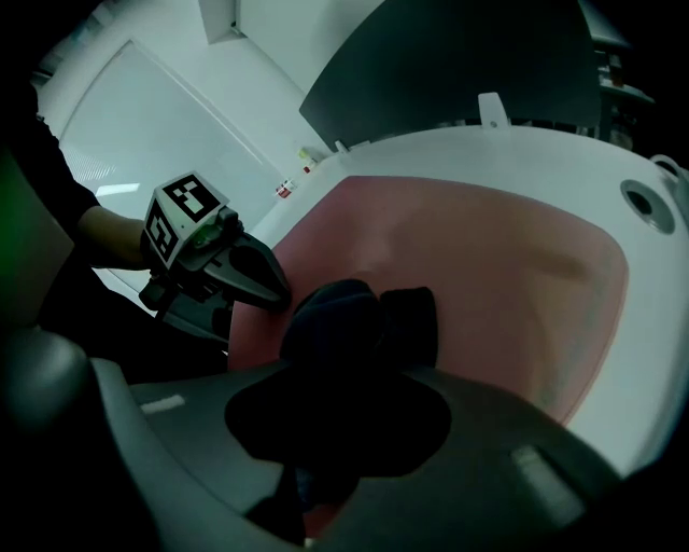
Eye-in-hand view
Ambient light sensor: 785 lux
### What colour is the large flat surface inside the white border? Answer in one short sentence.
It is a reddish pink.

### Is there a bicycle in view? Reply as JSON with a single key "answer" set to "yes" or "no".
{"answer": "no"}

### What depth would a depth sensor at the camera report for point (272, 152)?
0.669 m.

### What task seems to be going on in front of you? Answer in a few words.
Handling a dark cloth

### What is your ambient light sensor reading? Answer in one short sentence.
My ambient light sensor reads 785 lux.

